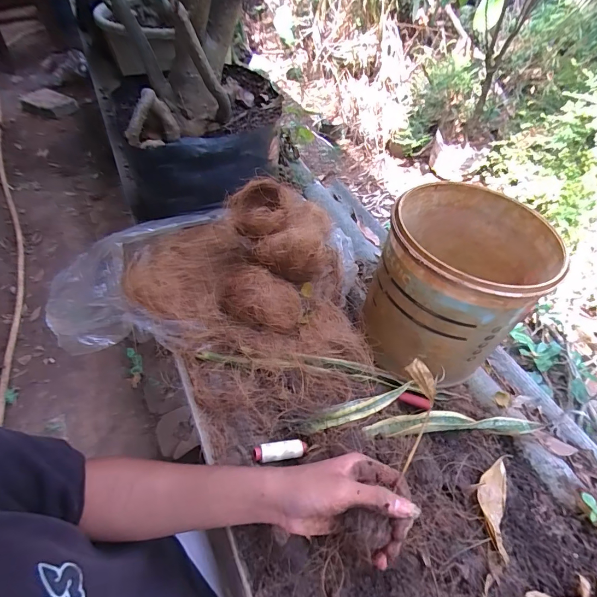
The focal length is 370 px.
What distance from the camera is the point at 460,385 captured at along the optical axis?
1.570 feet

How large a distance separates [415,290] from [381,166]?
223.1 centimetres

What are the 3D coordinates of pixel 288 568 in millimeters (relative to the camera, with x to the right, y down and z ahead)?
(-10, 258, 350)

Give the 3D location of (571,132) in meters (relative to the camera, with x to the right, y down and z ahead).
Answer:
(1.238, -0.755, 1.662)

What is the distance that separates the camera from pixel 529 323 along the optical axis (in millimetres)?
1646

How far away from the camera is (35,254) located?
62.24 inches

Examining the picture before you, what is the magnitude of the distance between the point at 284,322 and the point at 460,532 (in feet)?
0.95

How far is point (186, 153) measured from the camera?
546mm

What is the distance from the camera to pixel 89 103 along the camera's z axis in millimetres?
2256

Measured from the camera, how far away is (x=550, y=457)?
0.42 metres

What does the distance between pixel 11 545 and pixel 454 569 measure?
0.36m

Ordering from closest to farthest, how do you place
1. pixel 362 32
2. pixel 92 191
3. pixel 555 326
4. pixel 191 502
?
pixel 191 502 → pixel 555 326 → pixel 92 191 → pixel 362 32

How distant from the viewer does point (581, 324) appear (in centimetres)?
162.9

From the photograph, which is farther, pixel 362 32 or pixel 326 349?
pixel 362 32

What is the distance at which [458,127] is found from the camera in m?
2.36

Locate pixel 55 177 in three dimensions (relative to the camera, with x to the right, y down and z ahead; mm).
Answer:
(-1291, -640, 1947)

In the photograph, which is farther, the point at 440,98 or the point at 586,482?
the point at 440,98

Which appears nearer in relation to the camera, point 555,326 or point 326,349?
point 326,349

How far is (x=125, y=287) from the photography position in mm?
509

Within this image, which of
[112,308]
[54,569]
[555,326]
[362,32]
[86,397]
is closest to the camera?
[54,569]

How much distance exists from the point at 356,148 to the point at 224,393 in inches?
93.70

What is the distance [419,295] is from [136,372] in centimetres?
111.9

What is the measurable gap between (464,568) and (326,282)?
34.6 cm
